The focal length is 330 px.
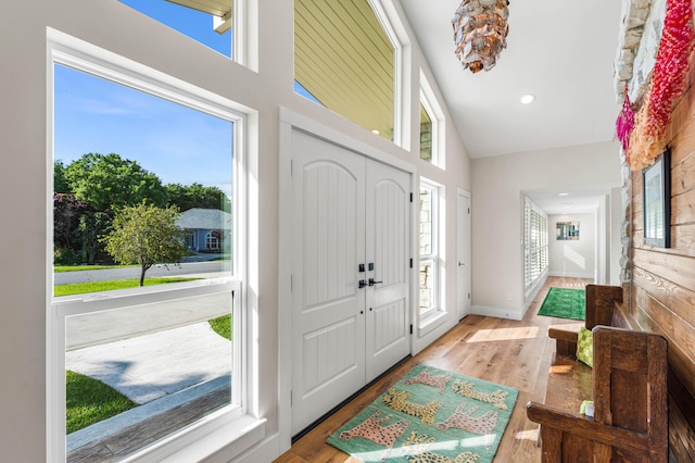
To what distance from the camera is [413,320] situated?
3.53 m

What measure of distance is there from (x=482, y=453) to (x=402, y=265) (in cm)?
171

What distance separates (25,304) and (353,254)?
193cm

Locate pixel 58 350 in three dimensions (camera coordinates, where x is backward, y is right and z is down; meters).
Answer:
(-1.25, -1.09, 0.45)

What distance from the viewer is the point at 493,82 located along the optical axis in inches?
151

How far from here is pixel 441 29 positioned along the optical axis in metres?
3.42

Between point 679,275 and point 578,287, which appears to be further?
point 578,287

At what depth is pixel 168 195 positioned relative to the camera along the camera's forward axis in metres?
1.60

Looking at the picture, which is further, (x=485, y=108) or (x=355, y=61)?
(x=485, y=108)

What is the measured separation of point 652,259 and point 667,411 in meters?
0.80

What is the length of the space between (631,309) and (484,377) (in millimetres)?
1386

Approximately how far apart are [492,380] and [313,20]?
339cm

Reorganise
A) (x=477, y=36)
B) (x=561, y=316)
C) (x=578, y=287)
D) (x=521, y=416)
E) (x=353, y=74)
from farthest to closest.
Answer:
(x=578, y=287)
(x=561, y=316)
(x=353, y=74)
(x=521, y=416)
(x=477, y=36)

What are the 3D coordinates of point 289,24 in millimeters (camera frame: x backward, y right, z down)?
(-2061, -363, -1294)

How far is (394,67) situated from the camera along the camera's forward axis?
3473mm

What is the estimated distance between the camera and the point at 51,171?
1.23 metres

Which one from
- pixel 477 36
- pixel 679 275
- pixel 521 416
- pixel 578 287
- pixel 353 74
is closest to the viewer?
pixel 679 275

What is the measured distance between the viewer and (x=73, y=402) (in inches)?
51.2

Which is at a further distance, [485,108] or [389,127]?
[485,108]

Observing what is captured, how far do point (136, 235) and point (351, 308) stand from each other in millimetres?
1630

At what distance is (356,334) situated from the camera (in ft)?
8.93

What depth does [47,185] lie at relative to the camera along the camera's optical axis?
3.86 feet

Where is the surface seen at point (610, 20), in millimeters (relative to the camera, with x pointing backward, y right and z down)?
(-2986, 2387, -1914)
